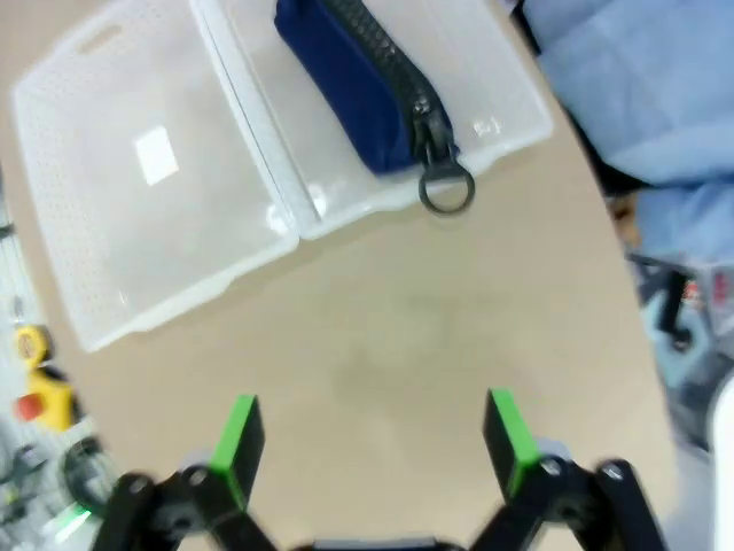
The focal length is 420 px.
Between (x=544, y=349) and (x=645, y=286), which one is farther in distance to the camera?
(x=645, y=286)

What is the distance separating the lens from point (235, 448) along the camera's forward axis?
11.0 cm

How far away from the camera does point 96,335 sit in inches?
12.24

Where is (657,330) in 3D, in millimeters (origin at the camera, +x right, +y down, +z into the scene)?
(711, 115, 842)

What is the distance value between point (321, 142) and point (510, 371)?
0.274 m

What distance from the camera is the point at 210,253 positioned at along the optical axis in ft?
1.195

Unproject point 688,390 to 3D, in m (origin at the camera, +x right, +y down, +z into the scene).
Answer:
(0.992, 0.332, 0.981)

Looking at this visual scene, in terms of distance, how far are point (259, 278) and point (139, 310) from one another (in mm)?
131

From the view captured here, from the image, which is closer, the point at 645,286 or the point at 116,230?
the point at 116,230

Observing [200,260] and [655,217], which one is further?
[655,217]

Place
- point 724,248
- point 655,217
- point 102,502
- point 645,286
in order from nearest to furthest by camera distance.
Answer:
point 724,248, point 655,217, point 102,502, point 645,286

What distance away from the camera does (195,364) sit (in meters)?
0.374

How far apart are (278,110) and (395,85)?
0.452 ft

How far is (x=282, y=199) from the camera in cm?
36.0

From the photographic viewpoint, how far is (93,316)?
317 mm

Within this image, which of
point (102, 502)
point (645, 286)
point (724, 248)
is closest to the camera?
point (724, 248)

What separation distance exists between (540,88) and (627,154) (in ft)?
0.403

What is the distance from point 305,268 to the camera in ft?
1.205

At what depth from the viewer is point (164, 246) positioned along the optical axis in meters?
0.364

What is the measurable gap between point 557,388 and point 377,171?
271 mm

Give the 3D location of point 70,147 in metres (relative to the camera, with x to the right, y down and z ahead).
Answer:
(-0.317, -0.145, 0.349)

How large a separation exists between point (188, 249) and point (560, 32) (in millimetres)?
439

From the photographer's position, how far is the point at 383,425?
1.241 feet
